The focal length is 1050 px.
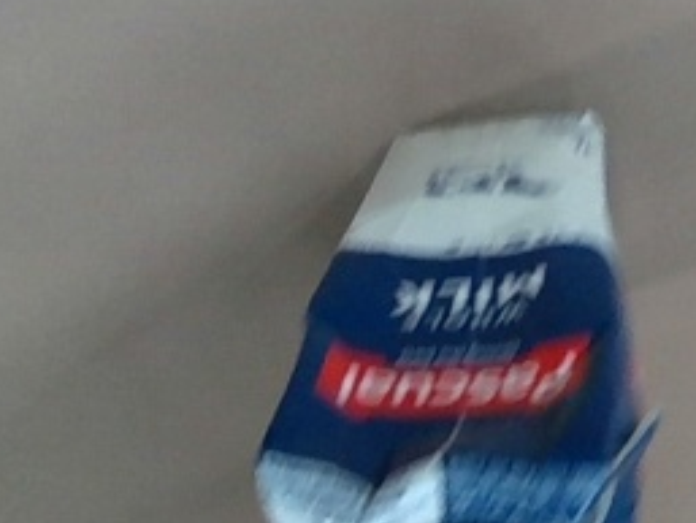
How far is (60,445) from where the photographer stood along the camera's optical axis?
429 mm

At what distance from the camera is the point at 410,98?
0.363 metres

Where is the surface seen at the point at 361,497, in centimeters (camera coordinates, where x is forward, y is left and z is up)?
(18.8, -0.3, -4.1)

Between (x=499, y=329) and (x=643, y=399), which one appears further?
(x=643, y=399)

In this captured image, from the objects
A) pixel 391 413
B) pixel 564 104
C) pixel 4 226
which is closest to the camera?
pixel 391 413

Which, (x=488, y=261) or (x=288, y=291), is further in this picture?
(x=288, y=291)

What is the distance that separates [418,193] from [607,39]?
10.4 cm

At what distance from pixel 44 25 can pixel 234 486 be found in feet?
0.619

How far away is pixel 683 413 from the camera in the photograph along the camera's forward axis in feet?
1.315

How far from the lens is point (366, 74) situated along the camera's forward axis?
36.1cm

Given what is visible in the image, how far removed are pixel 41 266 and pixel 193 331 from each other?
0.192 feet

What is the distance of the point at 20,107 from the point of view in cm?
37.8

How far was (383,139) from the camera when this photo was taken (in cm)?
36.9

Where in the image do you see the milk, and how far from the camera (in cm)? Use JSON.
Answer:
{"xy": [467, 459], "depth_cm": 18.8}

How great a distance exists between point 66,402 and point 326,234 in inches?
4.79

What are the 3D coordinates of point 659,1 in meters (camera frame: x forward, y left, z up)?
(0.341, -0.106, 0.088)

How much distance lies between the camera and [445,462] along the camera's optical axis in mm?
188

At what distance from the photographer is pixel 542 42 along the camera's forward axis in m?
0.351
